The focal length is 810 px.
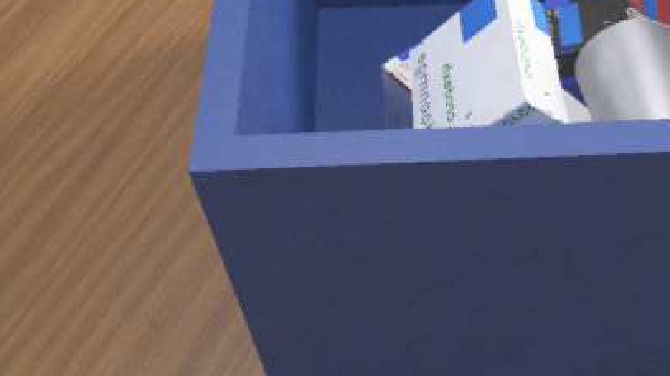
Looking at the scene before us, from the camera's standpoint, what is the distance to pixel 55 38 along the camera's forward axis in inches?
23.11

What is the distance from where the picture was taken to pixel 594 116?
0.389 metres

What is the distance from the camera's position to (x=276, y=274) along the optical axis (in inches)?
11.84

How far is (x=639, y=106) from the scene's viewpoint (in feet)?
1.182

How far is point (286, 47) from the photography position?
15.17 inches

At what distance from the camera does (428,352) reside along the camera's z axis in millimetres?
364

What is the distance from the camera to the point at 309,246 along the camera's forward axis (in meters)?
0.284

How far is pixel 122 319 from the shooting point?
466mm

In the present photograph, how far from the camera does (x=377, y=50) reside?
1.826ft
